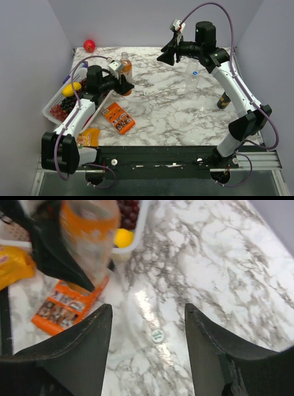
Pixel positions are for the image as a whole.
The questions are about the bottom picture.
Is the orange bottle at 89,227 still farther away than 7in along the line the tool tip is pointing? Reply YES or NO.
NO
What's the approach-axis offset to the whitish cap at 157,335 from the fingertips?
5.5in
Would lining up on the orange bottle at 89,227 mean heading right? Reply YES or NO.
NO
